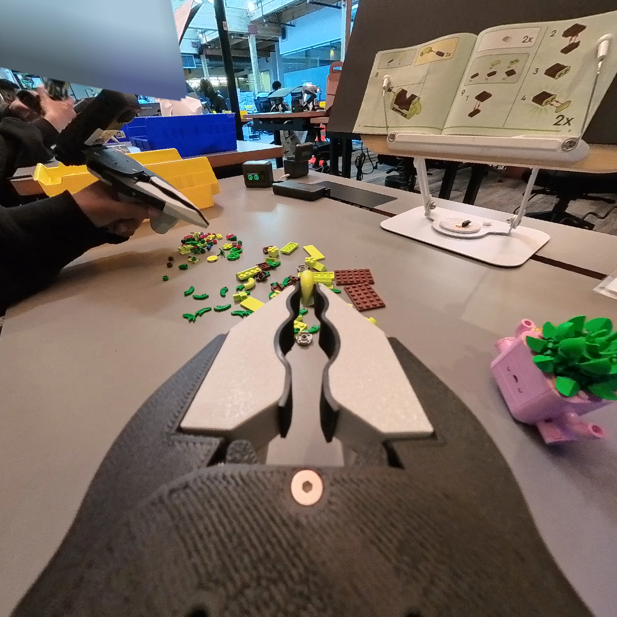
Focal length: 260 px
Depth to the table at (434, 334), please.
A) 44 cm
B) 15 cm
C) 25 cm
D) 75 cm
C

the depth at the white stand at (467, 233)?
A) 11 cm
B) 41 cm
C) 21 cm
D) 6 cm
B

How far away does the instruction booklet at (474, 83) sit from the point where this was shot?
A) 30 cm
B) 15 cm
A

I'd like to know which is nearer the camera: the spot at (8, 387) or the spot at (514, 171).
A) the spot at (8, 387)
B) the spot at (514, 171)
A

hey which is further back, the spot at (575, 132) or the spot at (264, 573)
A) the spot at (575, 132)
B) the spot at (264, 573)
A

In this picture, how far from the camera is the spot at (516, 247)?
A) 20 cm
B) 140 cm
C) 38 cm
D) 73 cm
C

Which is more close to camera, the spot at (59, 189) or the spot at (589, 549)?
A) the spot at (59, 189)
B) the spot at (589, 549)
B

